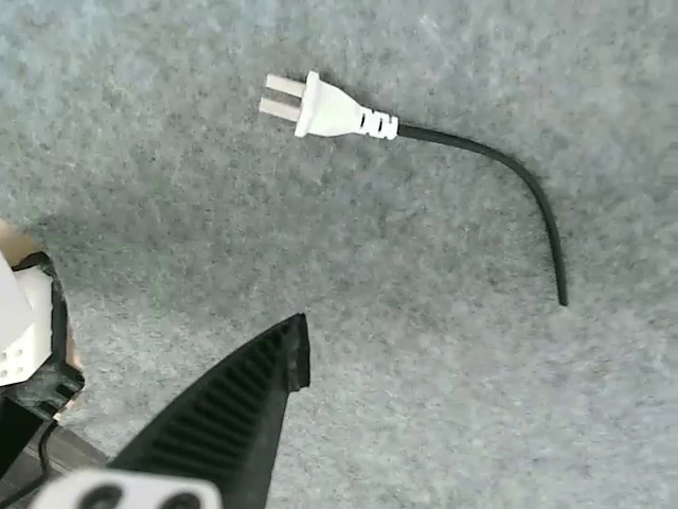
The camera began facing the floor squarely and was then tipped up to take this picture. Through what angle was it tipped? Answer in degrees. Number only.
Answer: 26
